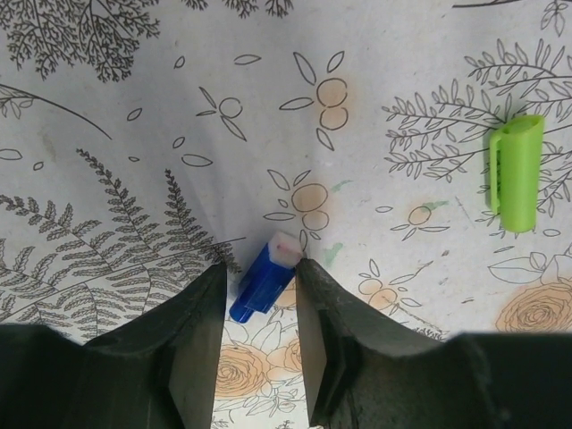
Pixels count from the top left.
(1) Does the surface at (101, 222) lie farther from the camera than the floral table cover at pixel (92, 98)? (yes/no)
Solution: yes
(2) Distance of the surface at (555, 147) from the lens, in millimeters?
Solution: 138 millimeters
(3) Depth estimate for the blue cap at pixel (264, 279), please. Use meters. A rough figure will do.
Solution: 0.14 meters
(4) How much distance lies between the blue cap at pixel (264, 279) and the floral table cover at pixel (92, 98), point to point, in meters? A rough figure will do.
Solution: 0.08 meters
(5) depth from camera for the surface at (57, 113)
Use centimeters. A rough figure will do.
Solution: 11 centimeters
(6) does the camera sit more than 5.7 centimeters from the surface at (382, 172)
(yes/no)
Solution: yes
